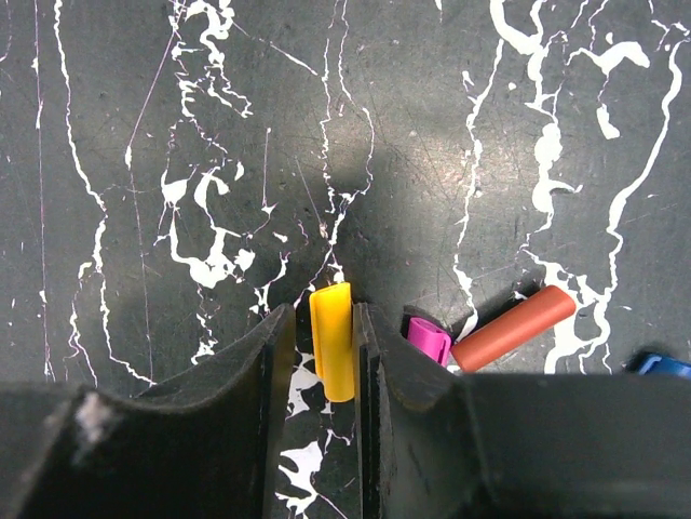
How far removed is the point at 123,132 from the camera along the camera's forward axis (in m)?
0.145

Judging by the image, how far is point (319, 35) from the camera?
0.447ft

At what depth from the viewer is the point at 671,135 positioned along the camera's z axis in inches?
5.37

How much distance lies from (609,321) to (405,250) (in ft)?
0.251

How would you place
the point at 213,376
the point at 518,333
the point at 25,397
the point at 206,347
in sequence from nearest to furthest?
the point at 25,397
the point at 213,376
the point at 518,333
the point at 206,347

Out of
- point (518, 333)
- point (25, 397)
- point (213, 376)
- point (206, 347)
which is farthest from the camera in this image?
point (206, 347)

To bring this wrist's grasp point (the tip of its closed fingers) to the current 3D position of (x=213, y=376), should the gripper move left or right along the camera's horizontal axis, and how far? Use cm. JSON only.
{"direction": "left", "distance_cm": 1.8}

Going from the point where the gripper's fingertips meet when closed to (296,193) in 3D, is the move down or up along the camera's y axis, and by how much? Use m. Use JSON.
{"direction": "up", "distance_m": 0.041}

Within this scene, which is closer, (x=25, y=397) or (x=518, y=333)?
(x=25, y=397)

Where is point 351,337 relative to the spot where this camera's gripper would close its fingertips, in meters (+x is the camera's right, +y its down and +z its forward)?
(0.010, 0.009, 0.000)

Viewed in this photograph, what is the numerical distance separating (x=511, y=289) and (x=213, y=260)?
0.106m

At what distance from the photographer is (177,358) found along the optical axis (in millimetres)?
159

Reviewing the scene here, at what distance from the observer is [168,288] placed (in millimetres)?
154

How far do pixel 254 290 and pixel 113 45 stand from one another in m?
0.094

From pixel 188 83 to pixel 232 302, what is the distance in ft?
0.249

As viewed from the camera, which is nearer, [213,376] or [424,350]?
[213,376]

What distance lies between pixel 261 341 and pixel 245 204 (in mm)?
60

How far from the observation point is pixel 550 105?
0.136m

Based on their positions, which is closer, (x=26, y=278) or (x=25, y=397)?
(x=25, y=397)

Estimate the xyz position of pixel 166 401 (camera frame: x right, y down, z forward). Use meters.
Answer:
(-0.017, 0.013, 0.040)

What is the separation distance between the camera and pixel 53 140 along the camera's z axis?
14.7cm

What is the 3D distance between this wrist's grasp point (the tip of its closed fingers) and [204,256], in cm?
4.7

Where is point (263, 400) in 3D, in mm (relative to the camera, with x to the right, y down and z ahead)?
(-17, 28, 87)

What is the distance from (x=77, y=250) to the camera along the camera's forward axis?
153 mm

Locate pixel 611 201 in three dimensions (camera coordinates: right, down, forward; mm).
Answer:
(89, -21, 141)

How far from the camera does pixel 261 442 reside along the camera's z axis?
0.085 meters

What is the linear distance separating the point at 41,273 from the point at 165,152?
66mm
